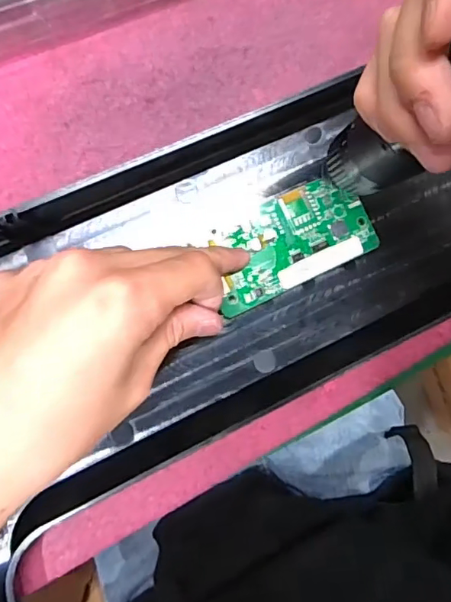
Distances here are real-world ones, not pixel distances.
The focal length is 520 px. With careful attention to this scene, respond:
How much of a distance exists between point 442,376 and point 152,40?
32.98 inches

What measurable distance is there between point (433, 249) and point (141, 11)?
0.210 m

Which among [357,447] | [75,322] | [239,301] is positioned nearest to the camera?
[75,322]

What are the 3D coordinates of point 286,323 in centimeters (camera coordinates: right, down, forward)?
(3.6, 1.1, 29.0)

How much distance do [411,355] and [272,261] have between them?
0.321 feet

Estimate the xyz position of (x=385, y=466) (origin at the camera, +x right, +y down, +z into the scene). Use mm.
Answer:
(149, 149, 480)

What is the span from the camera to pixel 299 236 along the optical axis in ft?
0.913

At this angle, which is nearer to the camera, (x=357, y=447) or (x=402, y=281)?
(x=402, y=281)

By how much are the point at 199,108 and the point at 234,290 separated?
103 mm

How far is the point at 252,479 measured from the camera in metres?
0.455

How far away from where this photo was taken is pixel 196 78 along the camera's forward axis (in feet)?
0.933

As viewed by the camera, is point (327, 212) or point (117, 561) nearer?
point (327, 212)

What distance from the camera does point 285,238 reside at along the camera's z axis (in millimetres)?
278

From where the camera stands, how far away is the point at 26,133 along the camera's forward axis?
0.909ft

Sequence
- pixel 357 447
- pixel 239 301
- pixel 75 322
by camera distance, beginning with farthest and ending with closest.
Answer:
pixel 357 447, pixel 239 301, pixel 75 322

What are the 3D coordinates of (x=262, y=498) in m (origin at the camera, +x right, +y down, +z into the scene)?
(0.034, 0.161, 0.447)

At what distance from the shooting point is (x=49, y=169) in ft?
0.919

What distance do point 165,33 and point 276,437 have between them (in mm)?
231

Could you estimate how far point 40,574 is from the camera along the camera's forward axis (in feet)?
0.928

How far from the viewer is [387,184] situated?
279 millimetres

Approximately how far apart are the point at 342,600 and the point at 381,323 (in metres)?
0.184

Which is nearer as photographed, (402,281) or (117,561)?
(402,281)

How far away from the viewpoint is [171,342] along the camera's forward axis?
0.783 feet
